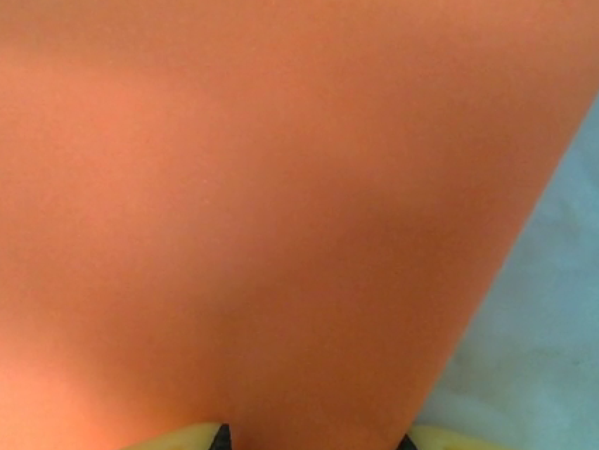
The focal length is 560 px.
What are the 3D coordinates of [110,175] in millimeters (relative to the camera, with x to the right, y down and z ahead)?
(-29, -8, 85)

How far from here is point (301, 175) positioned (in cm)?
8.1

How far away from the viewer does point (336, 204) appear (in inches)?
3.22

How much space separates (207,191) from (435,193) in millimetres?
34

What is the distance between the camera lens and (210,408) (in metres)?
0.092

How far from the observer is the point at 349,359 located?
86mm

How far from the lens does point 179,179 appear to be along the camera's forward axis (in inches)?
3.30

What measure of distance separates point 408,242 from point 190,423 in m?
0.048

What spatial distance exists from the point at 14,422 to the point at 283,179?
6.5 cm

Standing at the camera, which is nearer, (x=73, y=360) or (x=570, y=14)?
(x=570, y=14)

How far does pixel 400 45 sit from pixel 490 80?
0.013 meters

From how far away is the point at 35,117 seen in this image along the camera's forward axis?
0.084 m

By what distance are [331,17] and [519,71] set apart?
1.04 inches

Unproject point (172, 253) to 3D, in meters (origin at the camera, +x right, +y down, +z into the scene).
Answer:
(-0.020, 0.005, 0.087)

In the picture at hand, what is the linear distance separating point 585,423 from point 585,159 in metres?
0.042

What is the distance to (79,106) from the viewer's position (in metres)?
0.083

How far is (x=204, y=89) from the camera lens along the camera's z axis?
0.263 feet

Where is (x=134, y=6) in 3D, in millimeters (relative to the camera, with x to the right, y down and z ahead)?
(-23, -31, 78)

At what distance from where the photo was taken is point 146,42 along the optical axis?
79 mm
